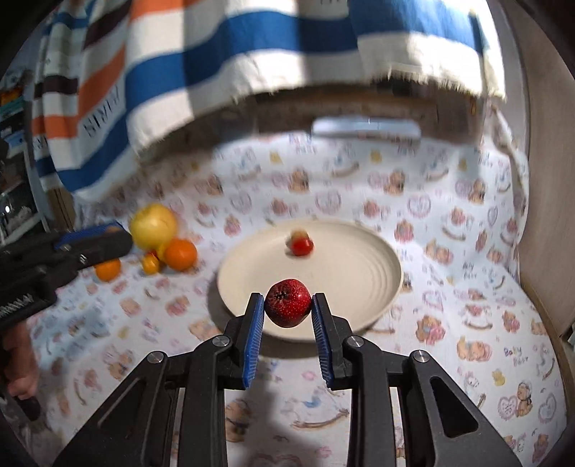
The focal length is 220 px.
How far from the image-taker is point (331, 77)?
24.3 cm

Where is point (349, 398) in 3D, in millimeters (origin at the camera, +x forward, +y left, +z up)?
(126, -44, -113)

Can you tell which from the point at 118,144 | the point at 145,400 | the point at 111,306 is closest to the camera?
the point at 145,400

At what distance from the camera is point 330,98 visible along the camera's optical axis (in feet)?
1.101

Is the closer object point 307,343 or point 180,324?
point 307,343

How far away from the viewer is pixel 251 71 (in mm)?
178

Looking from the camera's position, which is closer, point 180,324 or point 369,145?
point 180,324

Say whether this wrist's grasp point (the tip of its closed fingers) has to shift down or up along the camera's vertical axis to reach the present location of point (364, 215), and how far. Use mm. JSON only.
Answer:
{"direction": "up", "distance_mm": 74}

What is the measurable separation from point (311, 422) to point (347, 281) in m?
0.148

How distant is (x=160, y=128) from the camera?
20.1 centimetres

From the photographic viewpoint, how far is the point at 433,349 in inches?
5.61

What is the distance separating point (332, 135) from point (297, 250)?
0.151 meters

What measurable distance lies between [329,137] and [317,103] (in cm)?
15.0

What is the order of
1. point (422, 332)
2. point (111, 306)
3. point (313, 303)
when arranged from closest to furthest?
point (313, 303) < point (422, 332) < point (111, 306)

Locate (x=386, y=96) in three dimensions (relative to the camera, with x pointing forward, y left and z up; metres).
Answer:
(0.313, -0.184, 0.272)

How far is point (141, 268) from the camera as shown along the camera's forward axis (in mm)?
296

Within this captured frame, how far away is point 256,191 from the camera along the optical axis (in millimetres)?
314

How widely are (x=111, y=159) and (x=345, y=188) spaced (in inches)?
15.53

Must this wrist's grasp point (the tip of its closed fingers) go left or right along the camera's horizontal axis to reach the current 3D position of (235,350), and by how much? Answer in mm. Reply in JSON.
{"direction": "left", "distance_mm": 21}

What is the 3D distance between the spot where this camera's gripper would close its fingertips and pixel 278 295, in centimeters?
1.4

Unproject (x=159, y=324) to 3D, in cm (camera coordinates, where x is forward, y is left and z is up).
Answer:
(19.9, 14.0, -9.0)

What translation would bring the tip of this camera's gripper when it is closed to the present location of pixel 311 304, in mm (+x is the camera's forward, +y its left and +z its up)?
(-10, -12, 2)

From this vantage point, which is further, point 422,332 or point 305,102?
point 305,102

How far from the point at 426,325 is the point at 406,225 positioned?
0.158m

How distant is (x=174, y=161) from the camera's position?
0.315 m

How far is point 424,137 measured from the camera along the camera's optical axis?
220 mm

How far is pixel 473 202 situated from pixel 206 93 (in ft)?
1.287
